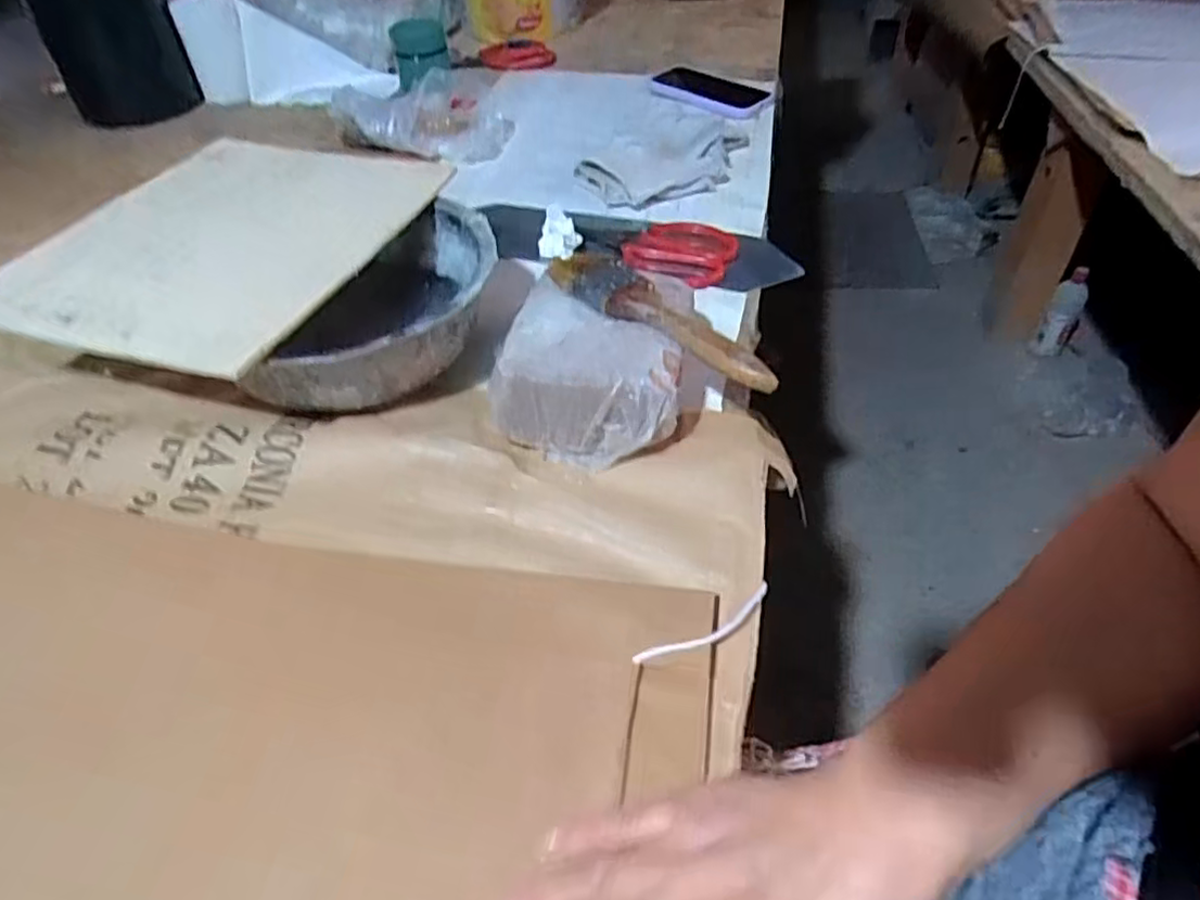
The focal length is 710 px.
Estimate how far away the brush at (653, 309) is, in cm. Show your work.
Edge pixels: (555, 259), (778, 381)
Actual size across the line of sight ≈ 16.2 cm
Apparent size = √((778 − 555)² + (381 − 259)²) = 254 px
Distance from the camera = focal length × actual size / apparent size = 710 × 16.2 / 254 = 45.3 cm
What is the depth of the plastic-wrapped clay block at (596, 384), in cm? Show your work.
Edge pixels: (501, 343), (674, 430)
Actual size across the line of sight ≈ 12.7 cm
Apparent size = √((674 − 501)² + (430 − 343)²) = 194 px
Distance from the camera = focal length × actual size / apparent size = 710 × 12.7 / 194 = 46.5 cm
